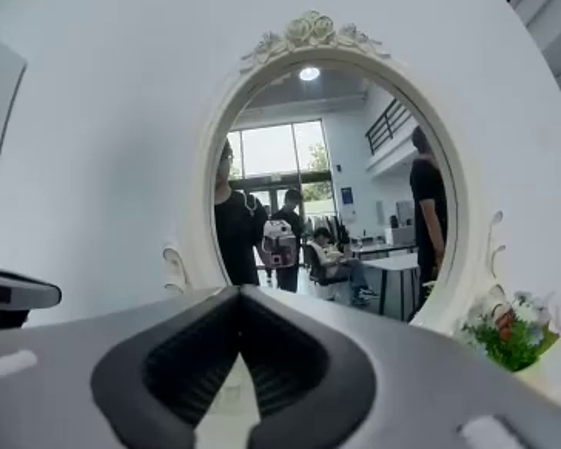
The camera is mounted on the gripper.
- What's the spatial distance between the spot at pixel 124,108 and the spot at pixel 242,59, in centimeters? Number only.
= 32.0
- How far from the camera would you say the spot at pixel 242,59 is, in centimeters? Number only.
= 38.0
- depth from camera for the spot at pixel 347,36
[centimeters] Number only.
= 36.4
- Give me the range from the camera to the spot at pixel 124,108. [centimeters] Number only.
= 43.5
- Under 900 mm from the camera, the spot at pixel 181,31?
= Yes
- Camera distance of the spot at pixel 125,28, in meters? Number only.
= 0.437
